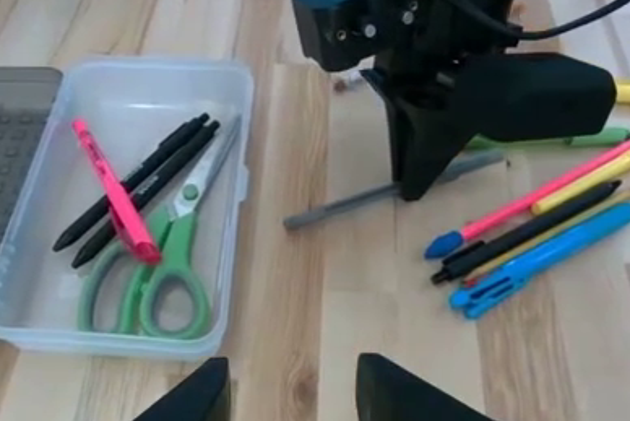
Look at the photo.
Input: With a gradient filter shading the lower part of the frame, which of the pink pen at (129,225) or the grey pen at (476,161) receives heavier shading?
Output: The pink pen.
Input: If this photo were rotated 90 degrees clockwise, would the green-handled scissors be above or below the grey pen at (476,161)?
Output: Above.
Input: Making a two-panel strip of the grey pen at (476,161) and the green-handled scissors arranged as they are in the photo, which panel goes on the left, the grey pen at (476,161) or the green-handled scissors?
Output: The green-handled scissors.
